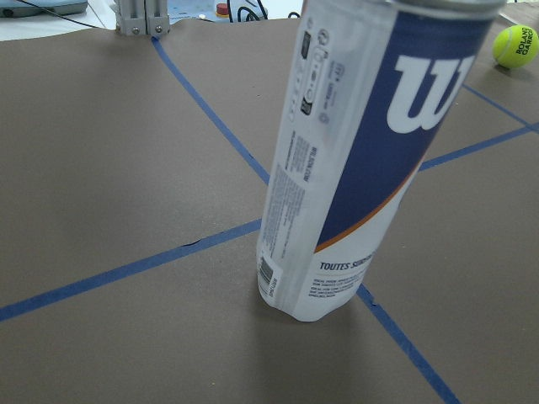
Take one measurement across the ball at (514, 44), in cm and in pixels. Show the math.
Physical size ≈ 6.7 cm
Endpoints: (511, 26), (519, 66)
Size in the image = sqrt((519 - 511)^2 + (66 - 26)^2) = 41 px
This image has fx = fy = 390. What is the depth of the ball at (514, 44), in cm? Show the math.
Depth = focal length * physical size / size in the image = 390 * 6.7 / 41 = 63.7 cm
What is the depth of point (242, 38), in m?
0.59
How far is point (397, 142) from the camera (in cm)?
15.8
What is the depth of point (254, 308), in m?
0.27
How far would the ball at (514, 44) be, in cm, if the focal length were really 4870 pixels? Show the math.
Depth = focal length * physical size / size in the image = 4870 * 6.7 / 41 = 795.8 cm
